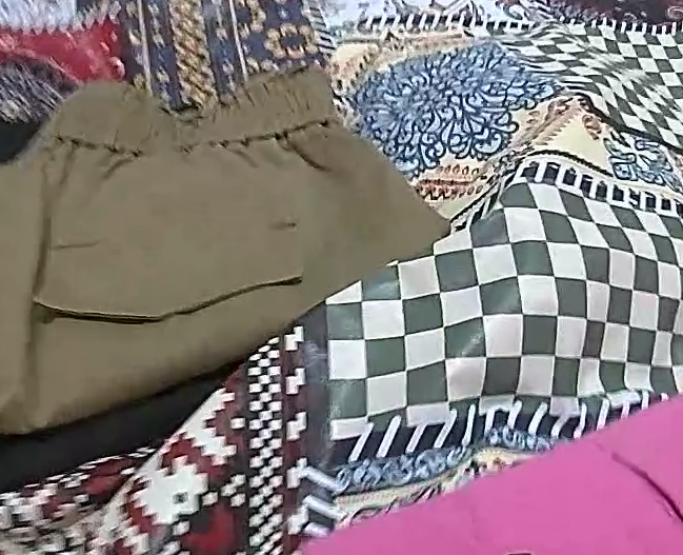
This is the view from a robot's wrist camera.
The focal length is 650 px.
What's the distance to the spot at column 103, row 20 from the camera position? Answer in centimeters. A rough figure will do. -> roughly 46cm
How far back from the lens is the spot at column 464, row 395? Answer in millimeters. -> roughly 219mm
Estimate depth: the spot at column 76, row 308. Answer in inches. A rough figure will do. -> roughly 10in
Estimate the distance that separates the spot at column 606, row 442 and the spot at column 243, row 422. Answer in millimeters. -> roughly 119mm
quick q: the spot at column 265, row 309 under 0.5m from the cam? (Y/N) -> Y
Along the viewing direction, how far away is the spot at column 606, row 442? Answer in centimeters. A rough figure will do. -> roughly 18cm
